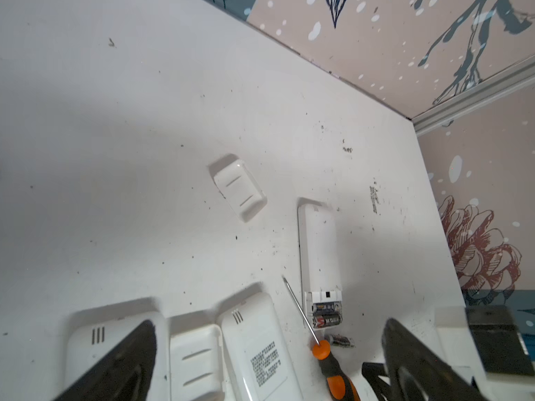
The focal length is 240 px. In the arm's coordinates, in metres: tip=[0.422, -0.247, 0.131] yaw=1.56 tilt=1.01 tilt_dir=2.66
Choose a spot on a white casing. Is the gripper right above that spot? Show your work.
White casing: pixel (266, 384)
Spot straight below the gripper: (175, 316)
Offset right in the picture ~ 0.074 m
Offset up in the picture ~ -0.048 m
Picture right, in the arm's axes = (cos(yaw), sin(yaw)) = (cos(1.56), sin(1.56)) = (0.011, 1.000)
Picture up, in the arm's axes = (-sin(yaw), cos(yaw)) = (-1.000, 0.011)
Move = offset right * picture right + offset up * picture up = 0.074 * (0.011, 1.000) + (-0.048) * (-1.000, 0.011) = (0.049, 0.073) m
New position = tip + move = (0.422, -0.247) + (0.049, 0.073) = (0.471, -0.174) m
Length of the move = sqrt(0.049**2 + 0.073**2) = 0.088 m
Lined up (within 0.02 m)? 0.088 >= 0.02, so no
